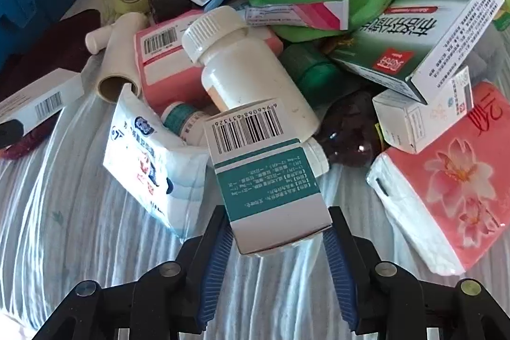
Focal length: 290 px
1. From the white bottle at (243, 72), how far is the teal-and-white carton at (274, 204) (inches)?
about 4 inches
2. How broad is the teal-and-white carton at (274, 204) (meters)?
about 0.03 meters
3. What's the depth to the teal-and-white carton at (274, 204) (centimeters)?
about 10 centimeters
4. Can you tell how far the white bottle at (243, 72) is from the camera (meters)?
about 0.17 meters
